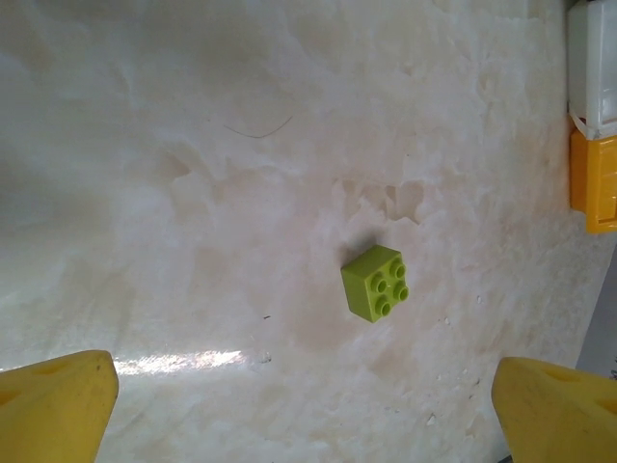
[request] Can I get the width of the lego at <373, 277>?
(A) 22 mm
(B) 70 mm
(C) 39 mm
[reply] (C) 39 mm
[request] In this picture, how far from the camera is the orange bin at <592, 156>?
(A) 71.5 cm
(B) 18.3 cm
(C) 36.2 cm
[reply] (C) 36.2 cm
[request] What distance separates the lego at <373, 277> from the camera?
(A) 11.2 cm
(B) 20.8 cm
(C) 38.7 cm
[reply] (B) 20.8 cm
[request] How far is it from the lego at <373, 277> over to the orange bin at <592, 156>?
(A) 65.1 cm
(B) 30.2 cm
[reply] (B) 30.2 cm
